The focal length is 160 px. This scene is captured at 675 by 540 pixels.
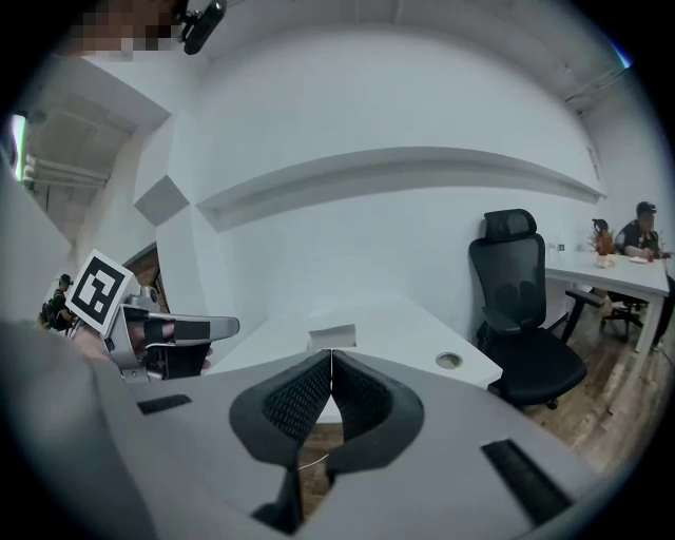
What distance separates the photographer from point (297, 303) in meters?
0.691

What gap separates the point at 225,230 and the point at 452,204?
1.025 meters

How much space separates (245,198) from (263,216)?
0.398ft

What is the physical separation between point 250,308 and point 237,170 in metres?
0.599

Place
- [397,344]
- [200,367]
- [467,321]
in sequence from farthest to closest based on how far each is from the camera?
1. [467,321]
2. [397,344]
3. [200,367]

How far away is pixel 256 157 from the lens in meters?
0.471

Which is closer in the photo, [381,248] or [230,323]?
[230,323]

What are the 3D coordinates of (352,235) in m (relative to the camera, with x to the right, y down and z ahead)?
(0.061, -0.142, 0.627)

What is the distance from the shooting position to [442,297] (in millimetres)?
654

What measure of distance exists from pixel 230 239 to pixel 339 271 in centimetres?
51.5

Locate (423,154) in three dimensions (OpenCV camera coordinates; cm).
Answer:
(32.6, -44.3, 48.2)

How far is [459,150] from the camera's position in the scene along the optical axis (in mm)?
436

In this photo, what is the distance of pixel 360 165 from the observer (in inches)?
21.06

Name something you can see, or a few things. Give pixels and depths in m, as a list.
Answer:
- case (331, 338): 0.455 m

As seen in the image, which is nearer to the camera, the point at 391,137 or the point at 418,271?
the point at 391,137

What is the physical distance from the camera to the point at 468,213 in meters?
0.577

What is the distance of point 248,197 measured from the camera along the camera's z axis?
59.9 cm

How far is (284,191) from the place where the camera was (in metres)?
0.595
